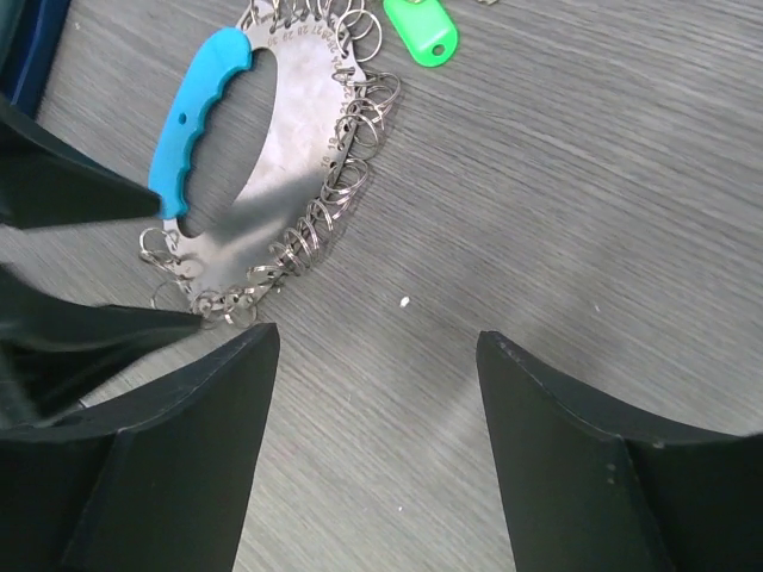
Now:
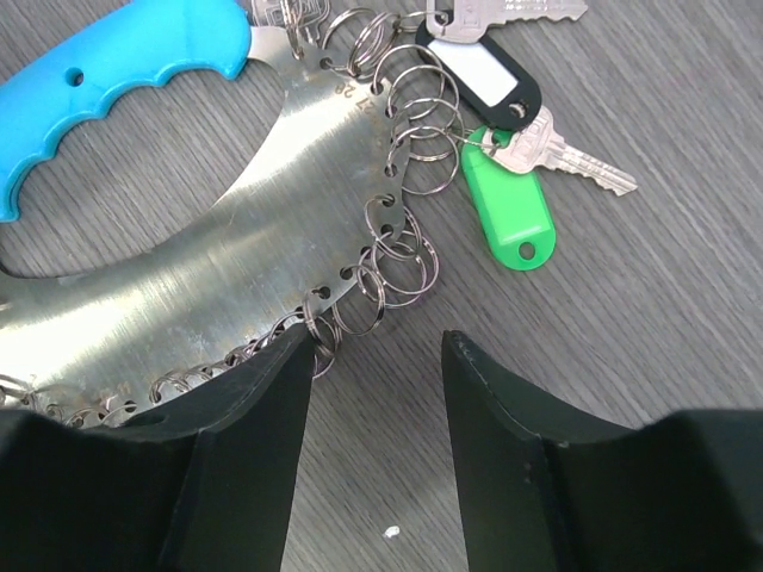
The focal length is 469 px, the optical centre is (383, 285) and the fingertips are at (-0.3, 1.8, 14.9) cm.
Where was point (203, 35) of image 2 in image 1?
[226, 55]
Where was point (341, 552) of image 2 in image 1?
[379, 329]
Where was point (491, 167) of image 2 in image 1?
[402, 1]
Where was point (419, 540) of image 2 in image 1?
[423, 300]
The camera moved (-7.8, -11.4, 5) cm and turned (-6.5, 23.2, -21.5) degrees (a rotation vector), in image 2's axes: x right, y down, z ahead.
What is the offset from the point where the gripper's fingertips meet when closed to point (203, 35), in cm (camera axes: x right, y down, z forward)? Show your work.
Same point in image 1: (226, 55)
Lens distortion: small
Corrected for the turn = (226, 55) rotated by (6.5, -23.2, 21.5) degrees = (98, -175)
Disparity in y = -175 − 35 = -210 px
Pixels from centre = -175 − 285 = -460 px
Depth = (focal length × move down − pixels from centre × move ahead) / disparity = (469 × (-11.4) − (-460) × 5) / (-210) = (-5346.6 − (-2300)) / (-210) = -3046.6 / (-210) = 14.5 cm
Right of the camera ≈ -5.6 cm
Down from the camera ≈ -7.9 cm
Offset = (right, down, depth) − fingertips = (-5.6, -7.9, 14.5) − (-0.3, 1.8, 14.9) = (-5.3, -9.7, -0.4) cm
Between the fingers? no
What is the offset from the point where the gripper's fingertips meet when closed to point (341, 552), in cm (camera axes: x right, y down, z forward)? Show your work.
Same point in image 1: (379, 329)
Lens distortion: small
Corrected for the turn = (379, 329) rotated by (6.5, -23.2, 21.5) degrees = (175, 235)
Disparity in y = 235 − 552 = -317 px
Pixels from centre = 235 − 285 = -50 px
Depth = (focal length × move down − pixels from centre × move ahead) / disparity = (469 × (-11.4) − (-50) × 5) / (-317) = (-5346.6 − (-250)) / (-317) = -5096.6 / (-317) = 16.1 cm
Right of the camera = (x − centre x) × depth / focal length = (341 − 383) × 16.1 / 469 = -1.4 cm
Down from the camera = (y − centre y) × depth / focal length = (552 − 285) × 16.1 / 469 = 9.2 cm
Offset = (right, down, depth) − fingertips = (-1.4, 9.2, 16.1) − (-0.3, 1.8, 14.9) = (-1.1, 7.4, 1.2) cm
Between the fingers? no
